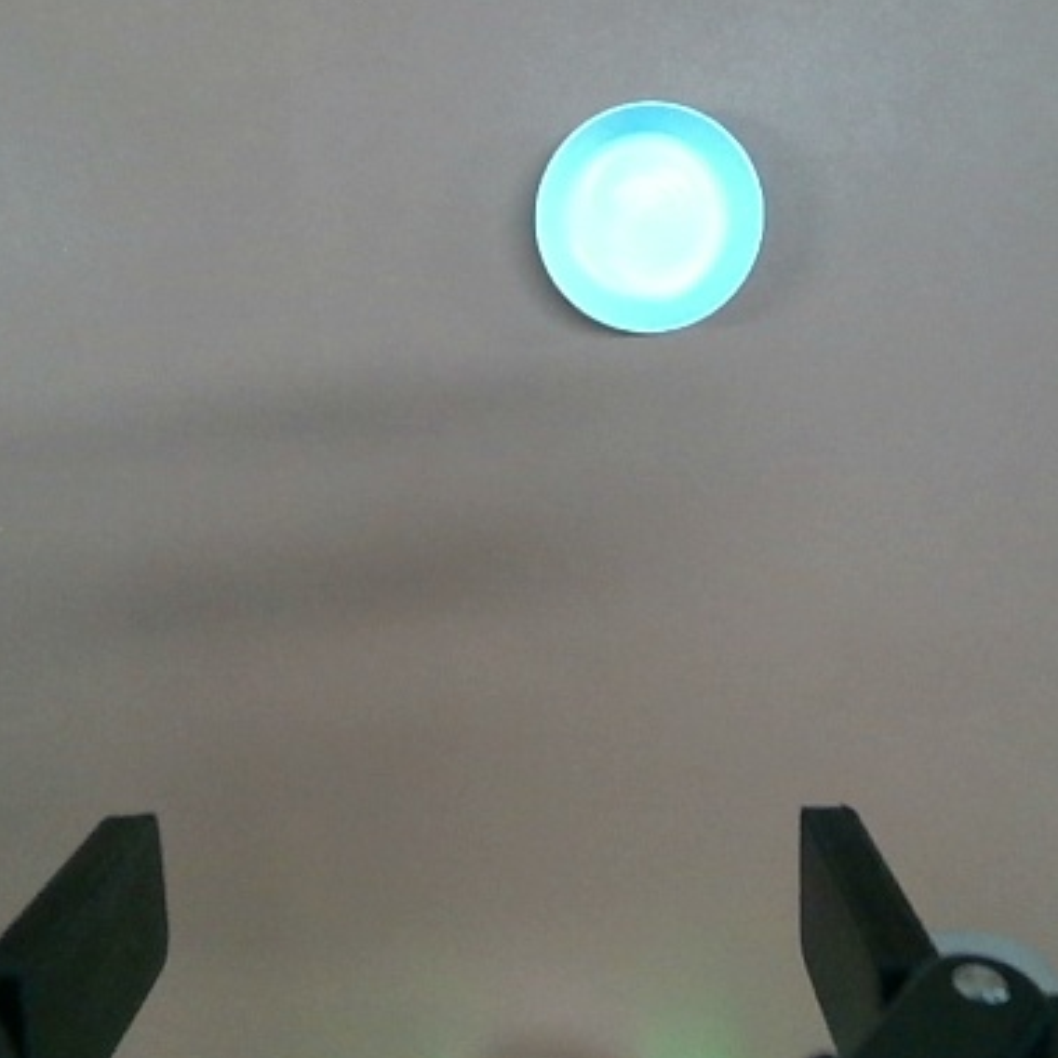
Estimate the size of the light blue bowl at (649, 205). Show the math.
Physical size ≈ 12.3 cm
Opposite edges: (650, 101), (650, 330)
Size in pixels = 330 − 101 = 229 px
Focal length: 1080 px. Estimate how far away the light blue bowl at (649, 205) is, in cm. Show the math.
Depth = focal length × physical size ÷ size in pixels = 1080 × 12.3 ÷ 229 = 58.0 cm
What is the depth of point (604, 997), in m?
0.712
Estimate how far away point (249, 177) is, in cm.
61.1
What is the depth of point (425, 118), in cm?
60.1
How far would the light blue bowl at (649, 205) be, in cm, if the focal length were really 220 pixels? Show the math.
Depth = focal length × physical size ÷ size in pixels = 220 × 12.3 ÷ 229 = 11.8 cm
